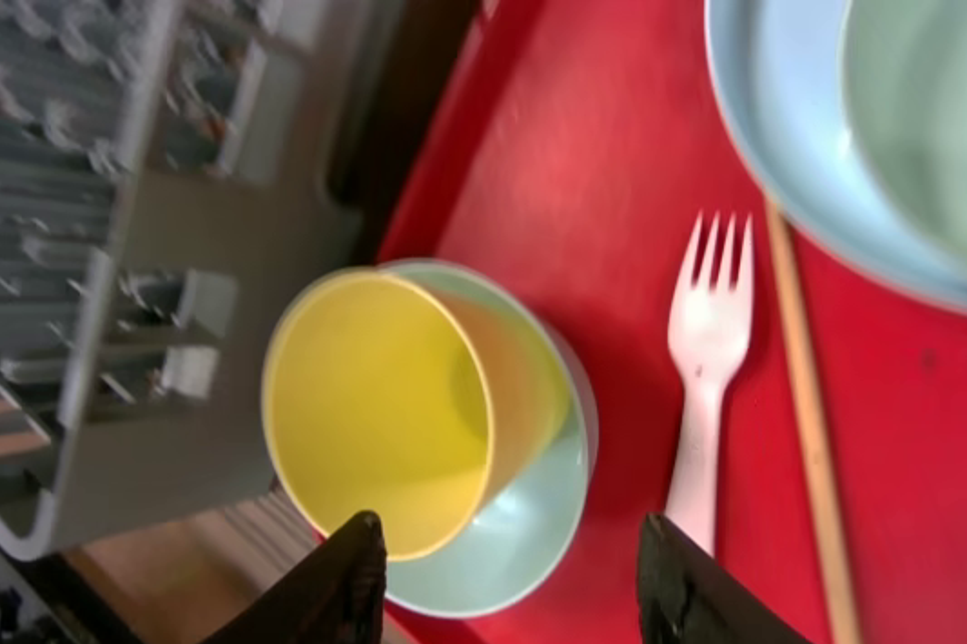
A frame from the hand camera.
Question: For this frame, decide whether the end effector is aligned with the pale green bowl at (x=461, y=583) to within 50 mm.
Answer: no

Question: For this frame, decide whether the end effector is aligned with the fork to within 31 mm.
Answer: no

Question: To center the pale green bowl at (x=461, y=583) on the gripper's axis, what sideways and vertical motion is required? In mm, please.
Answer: left: 17 mm, then down: 96 mm

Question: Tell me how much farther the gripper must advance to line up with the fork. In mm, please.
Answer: 102 mm

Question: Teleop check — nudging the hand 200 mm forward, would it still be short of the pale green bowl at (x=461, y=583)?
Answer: no

